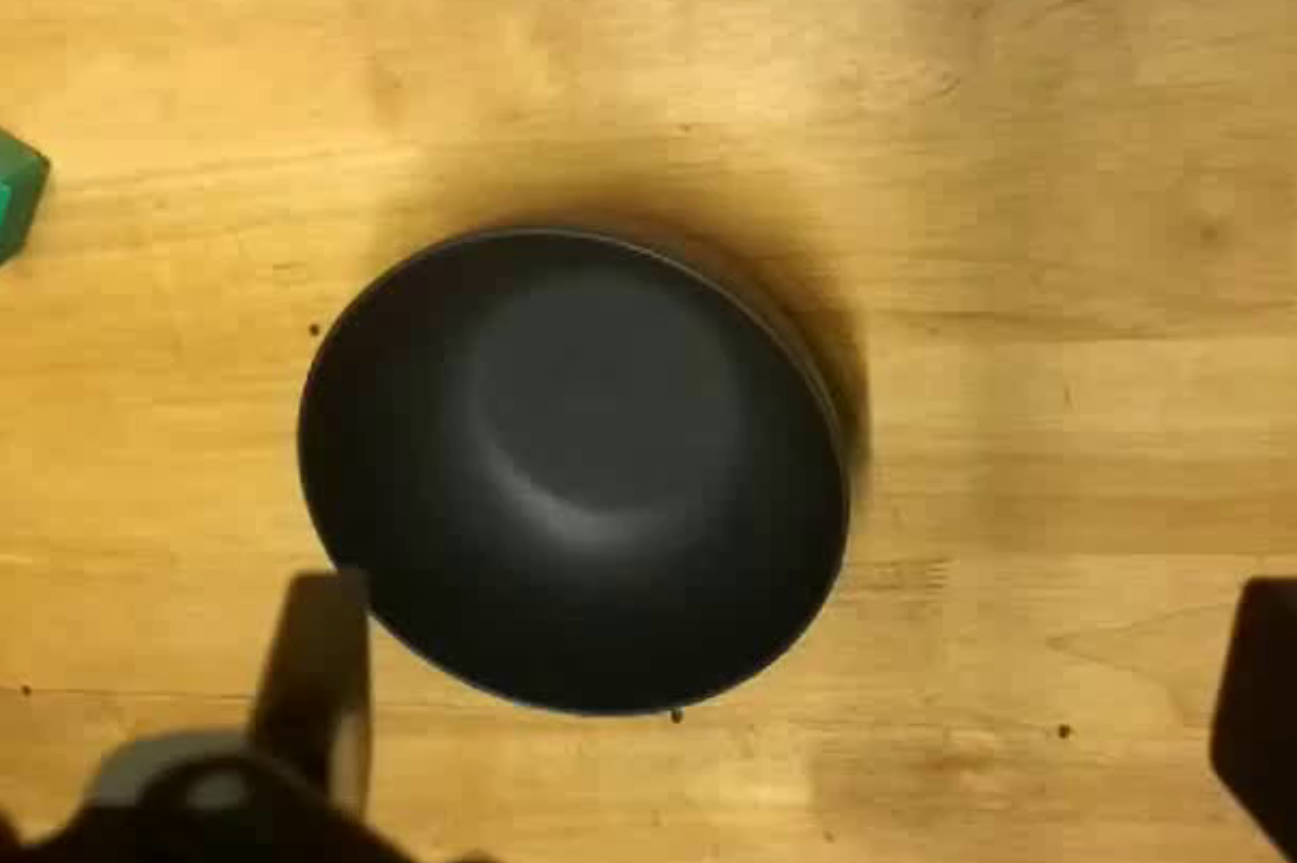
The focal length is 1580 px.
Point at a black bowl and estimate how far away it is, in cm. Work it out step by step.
Pixel: (574, 441)
Edges: (301, 471), (849, 471)
Size in the image = 849 − 301 = 548 px
Physical size ≈ 17.2 cm
Depth = focal length × physical size / size in the image = 1580 × 17.2 / 548 = 49.6 cm
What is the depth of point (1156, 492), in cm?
49.4
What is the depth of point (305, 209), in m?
0.525
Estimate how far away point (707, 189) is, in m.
0.484
